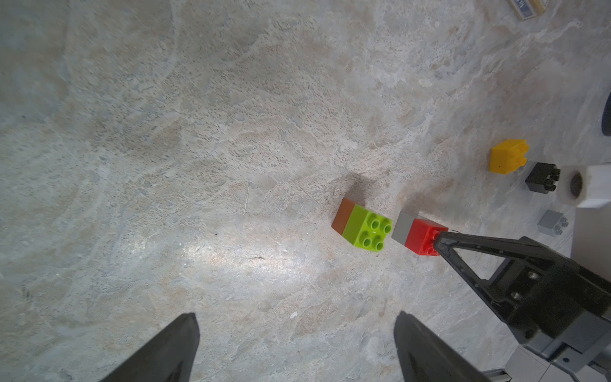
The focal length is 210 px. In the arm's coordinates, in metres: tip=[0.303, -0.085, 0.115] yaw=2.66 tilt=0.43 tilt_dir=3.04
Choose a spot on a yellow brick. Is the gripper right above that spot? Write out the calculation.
Yellow brick: pixel (508, 159)
Spot straight below the gripper: (251, 228)
Offset right in the picture ≈ 0.309 m
Offset up in the picture ≈ 0.041 m
Picture right, in the arm's axes = (cos(yaw), sin(yaw)) = (cos(2.66), sin(2.66)) = (-0.886, 0.463)
Picture up, in the arm's axes = (-sin(yaw), cos(yaw)) = (-0.463, -0.886)
Move = offset right * picture right + offset up * picture up = 0.309 * (-0.886, 0.463) + 0.041 * (-0.463, -0.886) = (-0.293, 0.107) m
Goal = tip + move = (0.303, -0.085) + (-0.293, 0.107) = (0.010, 0.022) m
Distance to move = sqrt((-0.293)^2 + 0.107^2) = 0.312 m
Lined up (within 0.02 m)? 0.312 >= 0.02, so no
